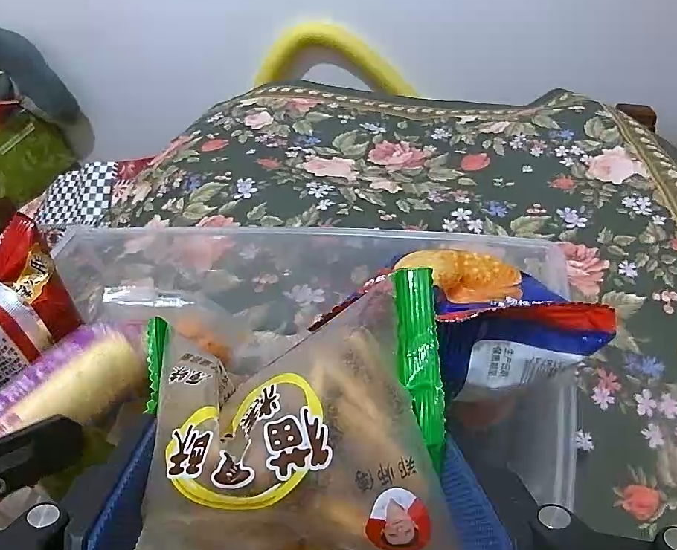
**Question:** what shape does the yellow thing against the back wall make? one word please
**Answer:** arch

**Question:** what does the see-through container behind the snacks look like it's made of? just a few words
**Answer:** clear plastic

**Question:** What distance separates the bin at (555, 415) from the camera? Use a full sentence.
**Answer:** From where the picture was taken, the bin at (555, 415) is about 5 inches away.

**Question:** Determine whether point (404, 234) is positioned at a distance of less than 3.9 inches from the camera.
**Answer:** no

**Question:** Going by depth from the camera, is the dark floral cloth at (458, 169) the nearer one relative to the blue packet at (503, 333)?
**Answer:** no

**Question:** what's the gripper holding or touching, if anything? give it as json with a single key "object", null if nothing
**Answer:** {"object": "clear snack packet with green ends"}

